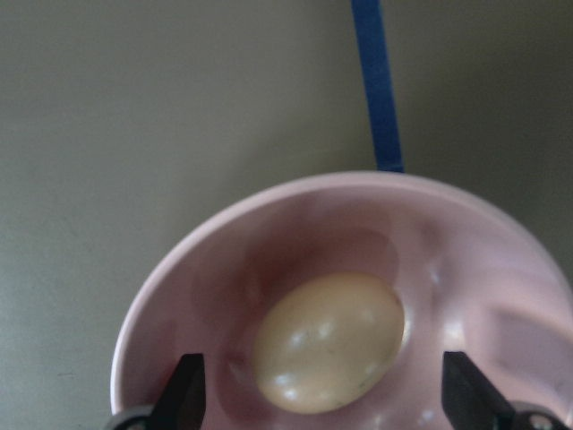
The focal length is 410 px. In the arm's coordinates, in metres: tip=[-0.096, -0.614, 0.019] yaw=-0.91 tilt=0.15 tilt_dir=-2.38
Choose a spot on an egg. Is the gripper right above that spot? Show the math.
Egg: pixel (329, 340)
Where the gripper would land: (320, 365)
Offset right in the picture ~ 0.001 m
Offset up in the picture ~ 0.022 m
Picture right, in the arm's axes = (cos(yaw), sin(yaw)) = (cos(-0.91), sin(-0.91)) = (0.614, -0.790)
Picture up, in the arm's axes = (-sin(yaw), cos(yaw)) = (0.790, 0.614)
Move = offset right * picture right + offset up * picture up = 0.001 * (0.614, -0.790) + 0.022 * (0.790, 0.614) = (0.018, 0.013) m
Target = tip + move = (-0.096, -0.614) + (0.018, 0.013) = (-0.078, -0.601) m
Distance to move = sqrt(0.018**2 + 0.013**2) = 0.022 m
Lined up (within 0.02 m)? 0.022 >= 0.02, so no
